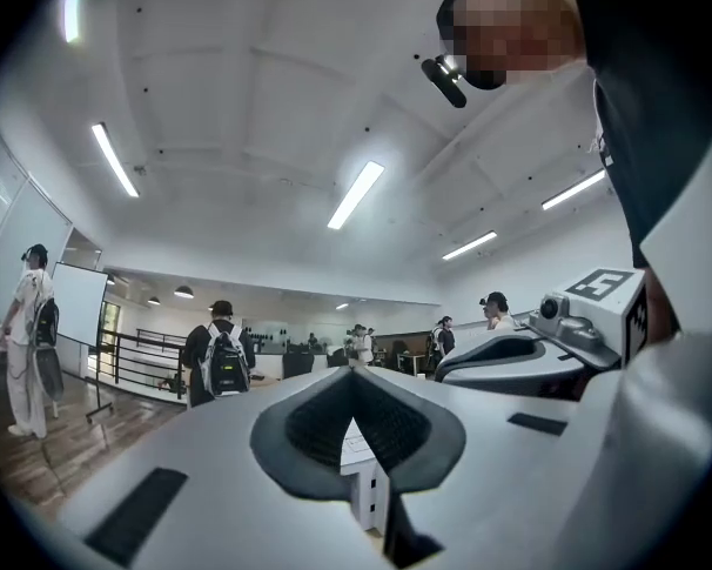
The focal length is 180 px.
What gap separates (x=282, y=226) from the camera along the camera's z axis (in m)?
3.484

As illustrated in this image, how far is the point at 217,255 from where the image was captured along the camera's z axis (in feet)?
8.998

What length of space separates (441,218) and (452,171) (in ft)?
3.782

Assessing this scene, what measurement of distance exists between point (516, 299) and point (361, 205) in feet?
14.300

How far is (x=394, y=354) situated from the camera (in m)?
6.472

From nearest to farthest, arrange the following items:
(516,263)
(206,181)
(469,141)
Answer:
(469,141), (206,181), (516,263)

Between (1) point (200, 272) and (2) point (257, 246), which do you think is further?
(2) point (257, 246)

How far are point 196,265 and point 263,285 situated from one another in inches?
51.20

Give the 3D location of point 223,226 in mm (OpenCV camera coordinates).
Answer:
(-2589, -1143, 2899)

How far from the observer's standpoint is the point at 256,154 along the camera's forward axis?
2114 mm

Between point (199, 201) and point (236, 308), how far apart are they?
499.5cm

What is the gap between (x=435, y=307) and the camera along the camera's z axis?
17.665 feet

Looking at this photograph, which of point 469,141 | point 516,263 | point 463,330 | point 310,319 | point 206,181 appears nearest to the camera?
point 469,141

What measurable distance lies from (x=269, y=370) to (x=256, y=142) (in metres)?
3.537

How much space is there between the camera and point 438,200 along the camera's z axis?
3.001m

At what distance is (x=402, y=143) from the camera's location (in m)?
2.077

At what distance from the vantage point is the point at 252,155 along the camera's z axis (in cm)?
211.9

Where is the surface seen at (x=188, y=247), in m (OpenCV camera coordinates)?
(-3.066, -0.672, 2.487)

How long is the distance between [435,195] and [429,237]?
130.7 centimetres

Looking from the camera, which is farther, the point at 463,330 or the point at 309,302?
the point at 309,302

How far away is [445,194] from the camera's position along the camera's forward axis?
2.854m

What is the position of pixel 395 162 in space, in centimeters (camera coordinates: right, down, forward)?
(61.1, -187.6, 236.8)

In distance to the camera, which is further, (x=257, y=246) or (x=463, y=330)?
(x=463, y=330)
